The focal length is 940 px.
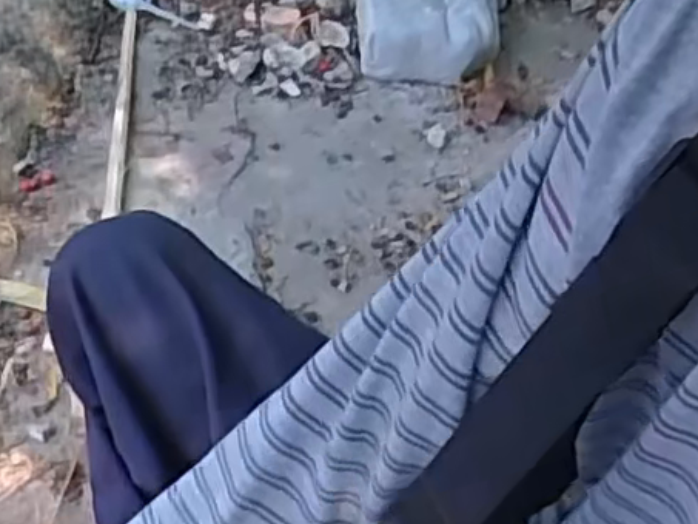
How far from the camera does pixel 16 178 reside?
1.248 meters

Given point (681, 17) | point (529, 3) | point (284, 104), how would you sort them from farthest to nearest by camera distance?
point (529, 3)
point (284, 104)
point (681, 17)

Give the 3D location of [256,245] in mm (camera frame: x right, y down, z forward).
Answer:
(-127, -22, 1284)

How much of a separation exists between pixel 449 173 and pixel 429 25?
10.16 inches

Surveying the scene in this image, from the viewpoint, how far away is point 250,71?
149.9cm

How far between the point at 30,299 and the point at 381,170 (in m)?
0.564

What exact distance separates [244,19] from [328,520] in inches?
47.33

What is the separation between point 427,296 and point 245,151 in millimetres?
985

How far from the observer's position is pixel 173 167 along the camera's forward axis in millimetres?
1342

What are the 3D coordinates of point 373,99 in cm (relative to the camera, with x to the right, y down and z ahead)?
(4.0, -26.4, 152.9)

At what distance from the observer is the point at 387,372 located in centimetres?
46.4

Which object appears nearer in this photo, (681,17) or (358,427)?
(681,17)

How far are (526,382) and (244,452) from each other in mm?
200

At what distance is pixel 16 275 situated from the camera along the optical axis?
115.9 cm

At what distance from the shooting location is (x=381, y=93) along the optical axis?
1.537 metres

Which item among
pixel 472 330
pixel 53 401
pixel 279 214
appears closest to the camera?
pixel 472 330

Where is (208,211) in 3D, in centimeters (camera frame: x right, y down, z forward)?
(-19.6, -7.0, 130.4)

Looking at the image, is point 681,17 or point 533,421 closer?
point 681,17

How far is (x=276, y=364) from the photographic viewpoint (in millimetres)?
657

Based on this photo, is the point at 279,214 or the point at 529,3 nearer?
the point at 279,214

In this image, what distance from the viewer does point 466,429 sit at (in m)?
0.387

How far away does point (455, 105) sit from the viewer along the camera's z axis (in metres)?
1.549

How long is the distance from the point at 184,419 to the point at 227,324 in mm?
72
